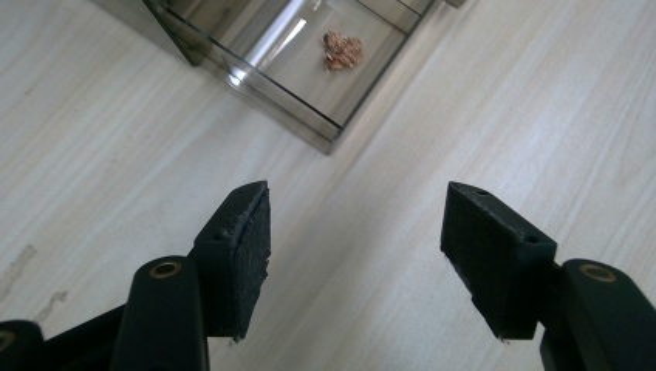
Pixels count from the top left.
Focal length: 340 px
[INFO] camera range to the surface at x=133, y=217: 16.2 cm.
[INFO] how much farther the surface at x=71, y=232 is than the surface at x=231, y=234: 8.8 cm.
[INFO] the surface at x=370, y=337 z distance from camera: 15.7 cm.
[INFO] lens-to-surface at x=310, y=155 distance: 16.8 cm.
